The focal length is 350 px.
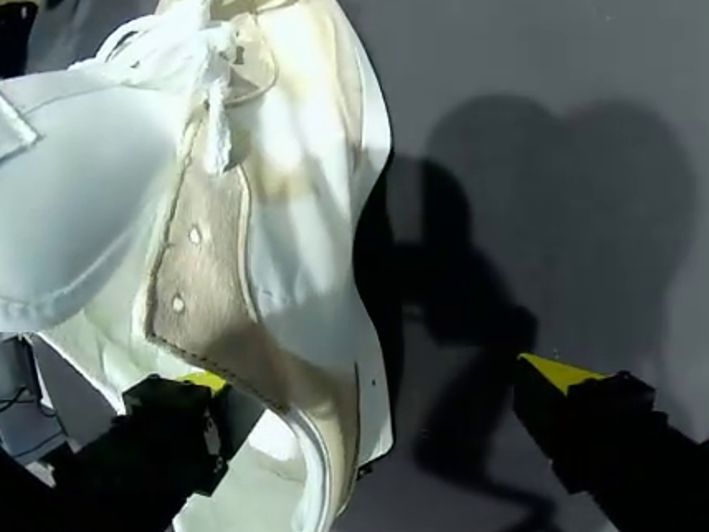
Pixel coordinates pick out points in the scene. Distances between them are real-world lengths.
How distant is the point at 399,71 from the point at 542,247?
0.110 metres

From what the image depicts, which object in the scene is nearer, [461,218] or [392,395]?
[461,218]

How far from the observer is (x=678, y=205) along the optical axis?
0.415 feet

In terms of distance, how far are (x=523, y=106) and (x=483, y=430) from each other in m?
0.170

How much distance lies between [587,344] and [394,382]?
0.340ft

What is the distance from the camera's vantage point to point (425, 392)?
0.171 m

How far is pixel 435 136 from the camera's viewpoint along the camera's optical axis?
0.152 m

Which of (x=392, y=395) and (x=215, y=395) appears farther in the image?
(x=392, y=395)

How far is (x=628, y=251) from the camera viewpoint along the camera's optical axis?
0.138 metres

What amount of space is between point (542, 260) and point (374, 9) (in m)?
0.155

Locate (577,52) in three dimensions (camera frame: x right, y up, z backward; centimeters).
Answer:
(11.3, 10.9, -12.8)

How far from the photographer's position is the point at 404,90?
151 mm

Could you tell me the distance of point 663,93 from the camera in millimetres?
118

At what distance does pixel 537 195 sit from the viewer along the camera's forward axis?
14.5cm

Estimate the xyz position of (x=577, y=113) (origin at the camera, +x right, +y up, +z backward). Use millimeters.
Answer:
(109, 74, -134)

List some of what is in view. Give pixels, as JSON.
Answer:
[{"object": "shoe", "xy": [103, 187]}]

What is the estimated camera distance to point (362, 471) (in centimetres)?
18.4
